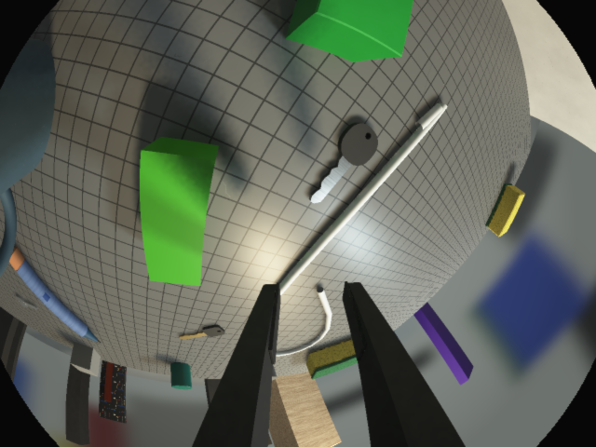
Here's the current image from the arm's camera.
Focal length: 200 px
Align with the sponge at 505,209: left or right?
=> right
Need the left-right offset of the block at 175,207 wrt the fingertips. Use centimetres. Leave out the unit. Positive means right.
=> -5.4
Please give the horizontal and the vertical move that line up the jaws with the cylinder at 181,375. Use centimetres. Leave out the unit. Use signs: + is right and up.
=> [-15.8, -18.6]
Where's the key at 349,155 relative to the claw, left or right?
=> right
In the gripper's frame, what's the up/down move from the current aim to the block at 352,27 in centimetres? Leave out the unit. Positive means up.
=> +10.6
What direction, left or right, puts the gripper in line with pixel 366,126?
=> right
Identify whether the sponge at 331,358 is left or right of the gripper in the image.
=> right
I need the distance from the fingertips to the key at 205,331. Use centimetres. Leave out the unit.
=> 13.2
